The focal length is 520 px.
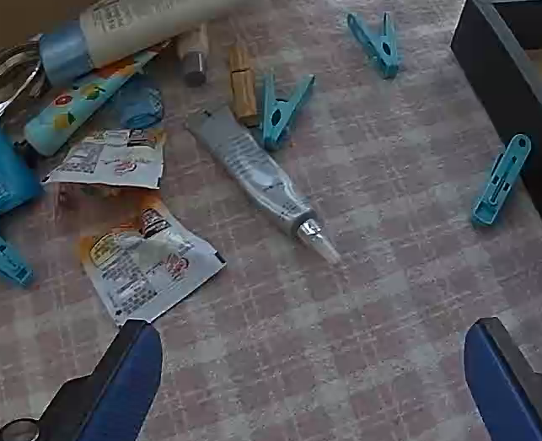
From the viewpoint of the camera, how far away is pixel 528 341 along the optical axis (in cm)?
23.9

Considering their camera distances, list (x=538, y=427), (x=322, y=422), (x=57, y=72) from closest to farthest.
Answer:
(x=538, y=427) → (x=322, y=422) → (x=57, y=72)

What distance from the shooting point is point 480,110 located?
0.987ft

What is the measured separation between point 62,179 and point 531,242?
250 mm

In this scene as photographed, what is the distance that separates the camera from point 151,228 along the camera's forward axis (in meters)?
0.263

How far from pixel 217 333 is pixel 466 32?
0.761 ft

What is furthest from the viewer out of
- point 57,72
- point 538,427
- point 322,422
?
point 57,72

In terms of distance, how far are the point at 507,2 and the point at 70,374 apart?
32.7 cm

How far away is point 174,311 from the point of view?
0.813 ft

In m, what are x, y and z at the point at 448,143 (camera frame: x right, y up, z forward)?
(0.103, 0.044, 0.290)

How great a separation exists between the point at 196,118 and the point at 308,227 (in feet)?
0.310

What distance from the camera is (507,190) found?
10.27 inches

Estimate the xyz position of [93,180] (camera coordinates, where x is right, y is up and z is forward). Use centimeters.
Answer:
(-8.7, 1.8, 24.5)

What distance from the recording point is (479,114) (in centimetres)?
30.0

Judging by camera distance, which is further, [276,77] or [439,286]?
[276,77]

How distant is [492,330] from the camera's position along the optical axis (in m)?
0.096

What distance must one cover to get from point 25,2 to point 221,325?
249mm

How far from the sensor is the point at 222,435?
0.731ft

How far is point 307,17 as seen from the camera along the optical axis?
335 mm

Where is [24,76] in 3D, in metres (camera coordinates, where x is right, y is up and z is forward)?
(-0.165, 0.091, 0.306)

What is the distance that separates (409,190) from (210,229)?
0.109m

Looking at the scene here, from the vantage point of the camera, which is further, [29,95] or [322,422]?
[29,95]
